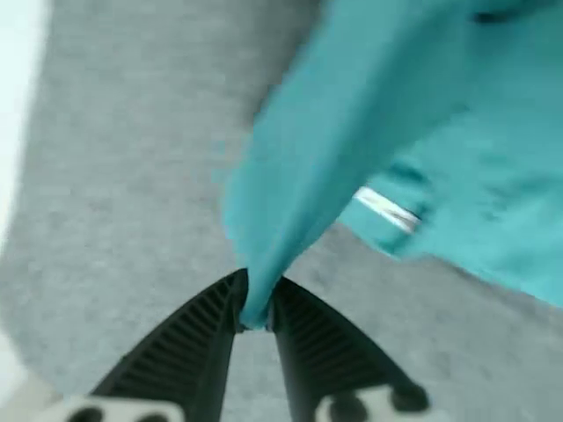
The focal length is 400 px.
The grey table near [106, 176] sits 275 mm from the camera.
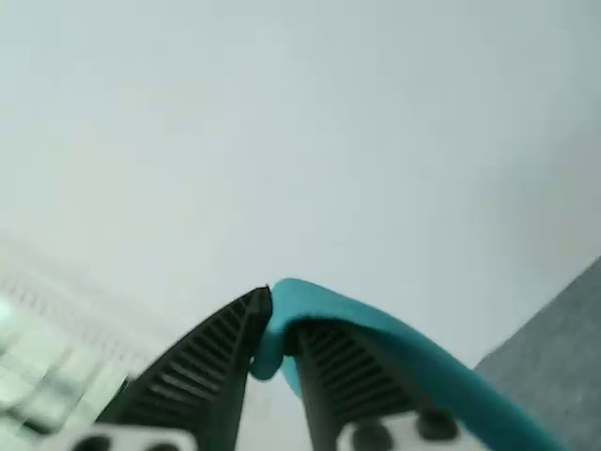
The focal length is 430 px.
The spot at [405, 108] sits 454 mm from the camera.
